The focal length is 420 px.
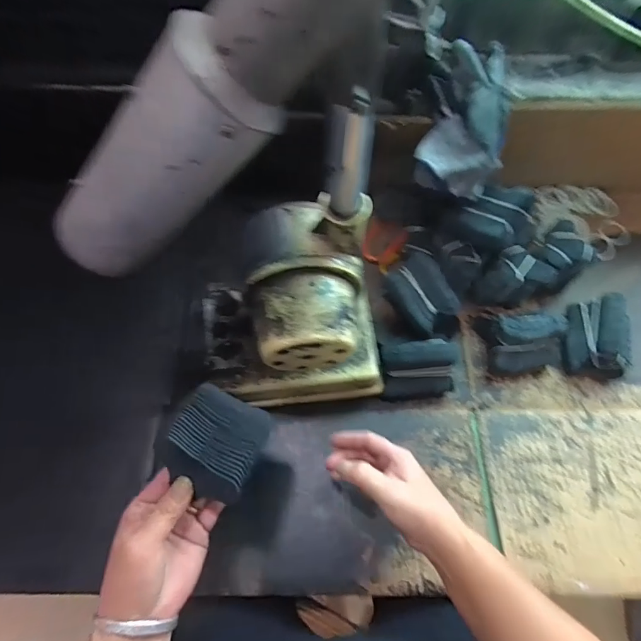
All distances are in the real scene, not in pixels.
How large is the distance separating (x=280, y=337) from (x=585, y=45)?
1.972ft

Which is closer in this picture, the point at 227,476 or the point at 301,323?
the point at 227,476

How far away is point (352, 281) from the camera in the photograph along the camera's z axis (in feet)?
1.34

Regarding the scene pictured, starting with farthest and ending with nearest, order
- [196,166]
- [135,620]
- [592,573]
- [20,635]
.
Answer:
[20,635] > [592,573] > [135,620] > [196,166]

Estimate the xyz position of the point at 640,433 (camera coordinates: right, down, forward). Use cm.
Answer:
(38.9, 13.8, 51.0)

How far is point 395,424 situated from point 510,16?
0.56 metres

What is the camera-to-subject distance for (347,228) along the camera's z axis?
0.37 m

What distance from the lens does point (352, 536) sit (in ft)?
1.54

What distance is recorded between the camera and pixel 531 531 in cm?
45.7

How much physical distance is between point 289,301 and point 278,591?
12.41 inches

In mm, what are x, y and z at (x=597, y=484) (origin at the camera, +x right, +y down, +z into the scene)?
(318, 188, 482)

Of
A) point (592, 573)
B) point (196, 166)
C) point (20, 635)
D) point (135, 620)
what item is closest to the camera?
point (196, 166)

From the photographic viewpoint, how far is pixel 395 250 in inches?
24.28

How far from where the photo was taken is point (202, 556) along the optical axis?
14.16 inches

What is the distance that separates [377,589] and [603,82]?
0.71m

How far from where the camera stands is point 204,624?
0.46m

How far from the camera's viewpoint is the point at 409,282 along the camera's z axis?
541mm

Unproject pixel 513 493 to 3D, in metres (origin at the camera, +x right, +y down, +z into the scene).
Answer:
(0.219, 0.197, 0.478)

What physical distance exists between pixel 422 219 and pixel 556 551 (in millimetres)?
438

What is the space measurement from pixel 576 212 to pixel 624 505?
42.8cm

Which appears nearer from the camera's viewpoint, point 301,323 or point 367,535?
point 301,323

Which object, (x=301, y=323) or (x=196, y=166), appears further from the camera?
(x=301, y=323)

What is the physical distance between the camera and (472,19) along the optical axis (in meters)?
0.57
